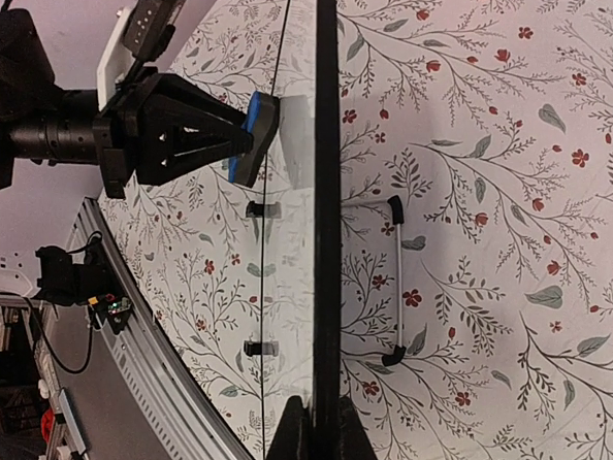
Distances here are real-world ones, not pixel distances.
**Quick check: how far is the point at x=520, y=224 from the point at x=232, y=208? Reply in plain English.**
Roughly 31.9 cm in a straight line.

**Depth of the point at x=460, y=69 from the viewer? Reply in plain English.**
30.3 cm or so.

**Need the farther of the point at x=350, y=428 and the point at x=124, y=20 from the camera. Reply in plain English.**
The point at x=124, y=20, by depth.

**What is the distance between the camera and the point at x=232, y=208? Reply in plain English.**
Close to 42.7 cm.

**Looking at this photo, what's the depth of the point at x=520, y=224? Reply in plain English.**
The camera is 26.1 cm from the point at x=520, y=224.

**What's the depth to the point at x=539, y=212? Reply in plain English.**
25.4 cm or so.

